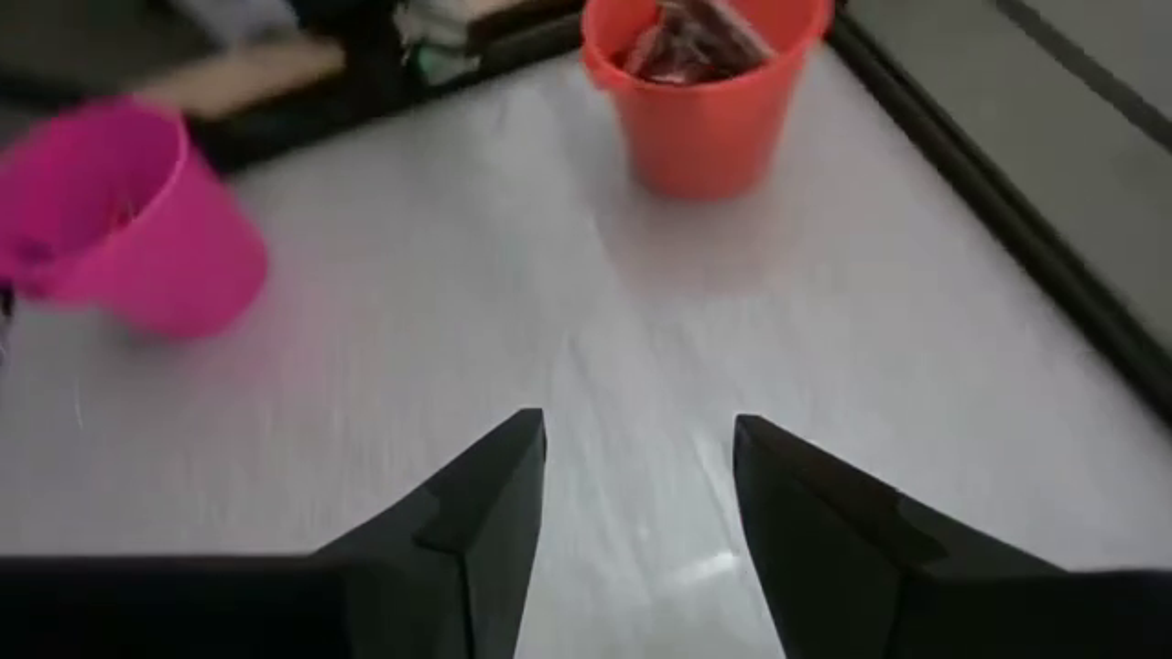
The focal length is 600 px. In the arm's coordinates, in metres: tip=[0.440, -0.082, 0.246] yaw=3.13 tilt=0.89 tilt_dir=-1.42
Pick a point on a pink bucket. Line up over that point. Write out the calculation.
Pink bucket: at (129, 237)
Where the gripper would land: (692, 585)
Error right in the picture ≈ -0.307 m
Error up in the picture ≈ 0.178 m
Picture right, in the arm's axes = (cos(yaw), sin(yaw)) = (cos(3.13), sin(3.13)) = (-1.000, 0.012)
Picture up, in the arm's axes = (-sin(yaw), cos(yaw)) = (-0.012, -1.000)
Move = error right × picture right + error up × picture up = -0.307 × (-1.000, 0.012) + 0.178 × (-0.012, -1.000) = (0.305, -0.182) m
Goal = tip + move = (0.440, -0.082) + (0.305, -0.182) = (0.745, -0.264) m
Distance to move = √(0.305² + (-0.182)²) = 0.355 m
Lined up before moving (within 0.02 m)? 0.355 ≥ 0.02, so no
